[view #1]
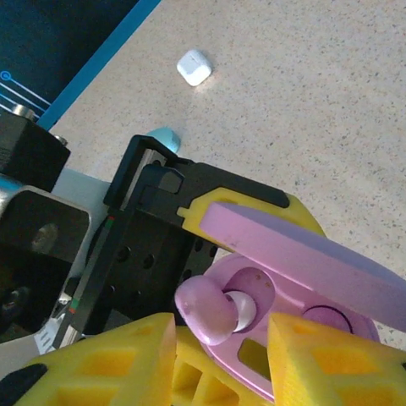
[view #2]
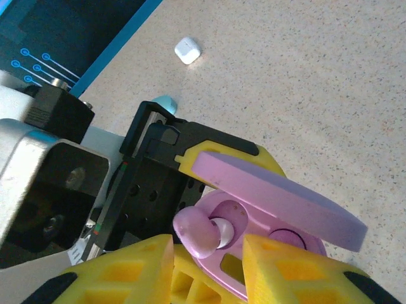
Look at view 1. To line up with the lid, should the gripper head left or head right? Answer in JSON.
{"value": "right"}

